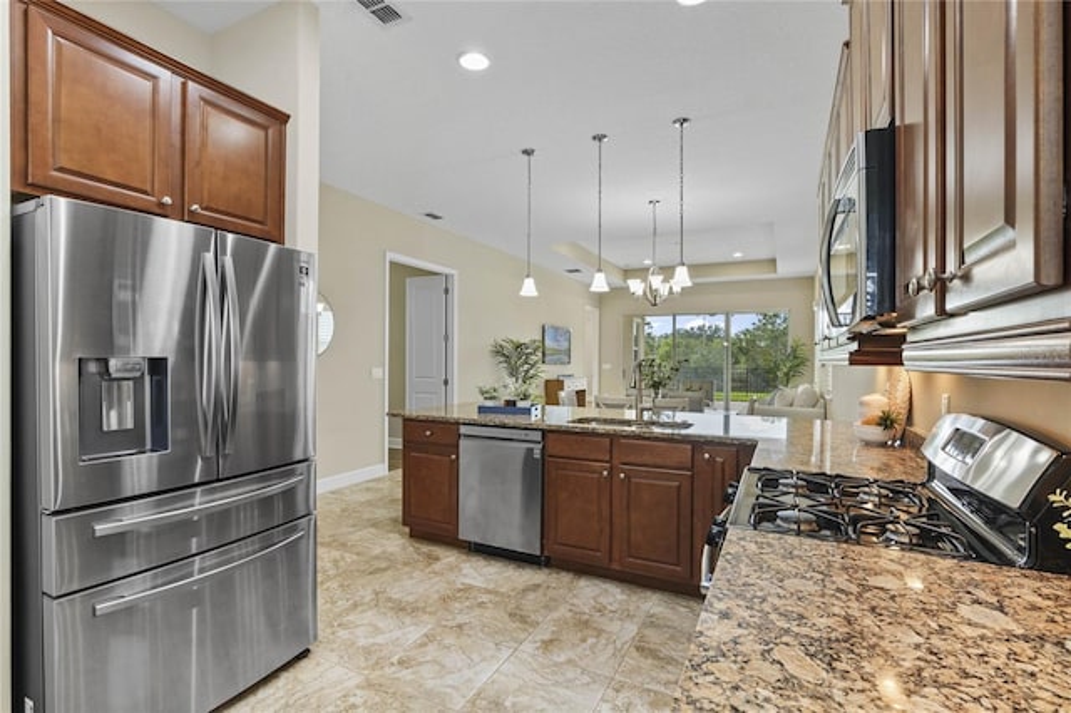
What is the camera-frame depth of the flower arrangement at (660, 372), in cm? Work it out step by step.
Opposite edges: (639, 366), (680, 366)
True span across the view ≈ 26.5 cm
Apparent span = 680 - 639 = 41 px
Focal length ≈ 540 px
Depth = focal length * true span / apparent span = 540 * 26.5 / 41 = 349.0 cm
